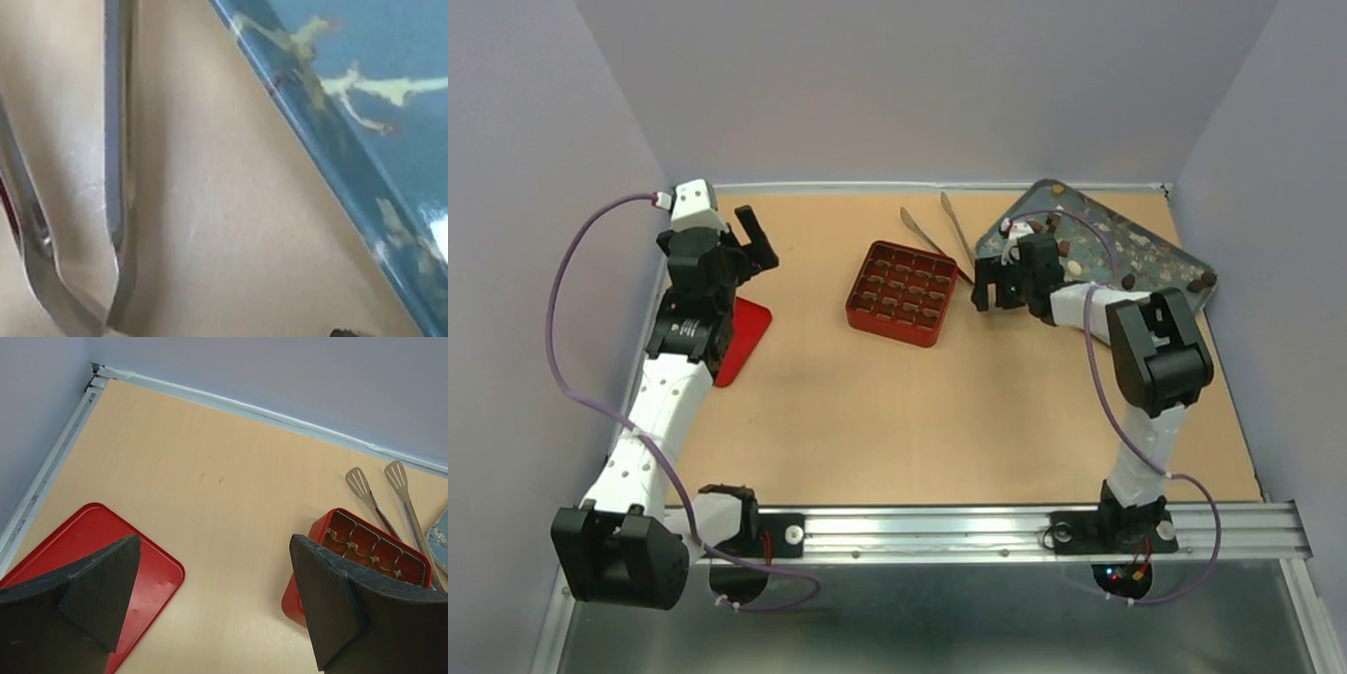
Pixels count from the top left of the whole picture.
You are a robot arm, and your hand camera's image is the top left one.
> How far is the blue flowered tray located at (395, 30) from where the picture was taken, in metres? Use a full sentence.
From the viewpoint of this photo, the blue flowered tray located at (395, 30) is 0.151 metres away.
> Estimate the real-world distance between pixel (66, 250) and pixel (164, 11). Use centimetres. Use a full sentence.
Pixel (164, 11) lies at a distance from pixel (66, 250) of about 5.9 centimetres.
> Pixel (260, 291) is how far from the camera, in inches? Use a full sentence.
Pixel (260, 291) has a depth from the camera of 6.0 inches.
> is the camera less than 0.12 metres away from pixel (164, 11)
no
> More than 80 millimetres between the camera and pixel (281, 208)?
yes
